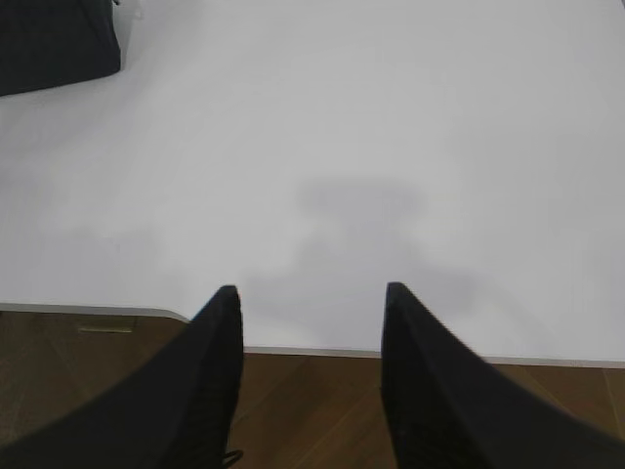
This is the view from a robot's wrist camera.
which direction should the robot hand go, and how much, to face the bag at x=57, y=43 straight on
Options: 0.22 meters right, 0.03 meters up | 0.22 meters left, 0.03 meters down | 0.22 meters left, 0.03 meters up | 0.22 meters right, 0.03 meters down
Answer: 0.22 meters left, 0.03 meters up
Moving forward 0.2 meters along where it's aimed, does the hand stay short of the bag at x=57, y=43?
Options: Yes | No
Answer: Yes
